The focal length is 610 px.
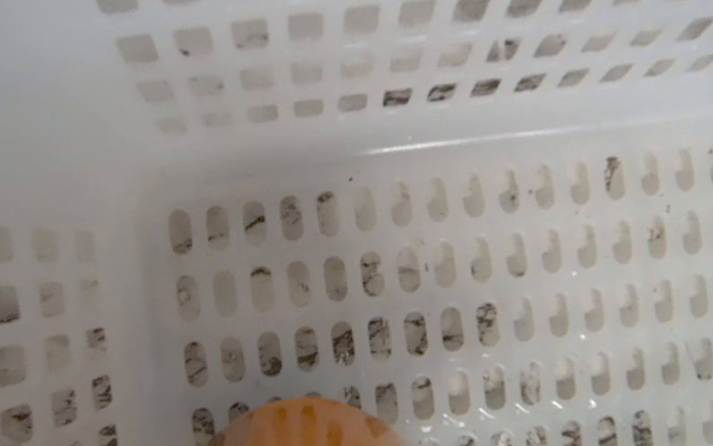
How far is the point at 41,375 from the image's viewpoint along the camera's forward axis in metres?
0.11

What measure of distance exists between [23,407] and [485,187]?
0.12 m

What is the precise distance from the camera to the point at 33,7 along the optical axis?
0.290 feet

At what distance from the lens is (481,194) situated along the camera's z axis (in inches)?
6.39

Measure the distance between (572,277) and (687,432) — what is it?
1.96 inches

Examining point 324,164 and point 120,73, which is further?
point 324,164

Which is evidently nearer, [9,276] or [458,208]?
[9,276]

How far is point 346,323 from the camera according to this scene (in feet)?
0.52

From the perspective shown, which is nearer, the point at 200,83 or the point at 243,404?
the point at 200,83

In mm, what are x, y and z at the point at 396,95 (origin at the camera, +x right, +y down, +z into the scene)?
(8, -26, 135)

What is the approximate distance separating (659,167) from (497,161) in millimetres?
44

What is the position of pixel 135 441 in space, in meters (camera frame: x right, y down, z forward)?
(-0.055, 0.051, 0.146)

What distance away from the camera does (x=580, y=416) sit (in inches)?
6.39

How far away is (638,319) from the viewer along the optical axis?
0.17 meters

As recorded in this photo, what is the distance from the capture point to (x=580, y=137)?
0.16 meters

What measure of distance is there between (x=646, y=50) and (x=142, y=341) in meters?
0.13

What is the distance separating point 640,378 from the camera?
0.17 metres

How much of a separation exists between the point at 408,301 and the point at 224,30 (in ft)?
0.27

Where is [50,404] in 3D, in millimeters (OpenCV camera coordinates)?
(-62, 34, 116)

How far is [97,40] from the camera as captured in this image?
9.9 centimetres
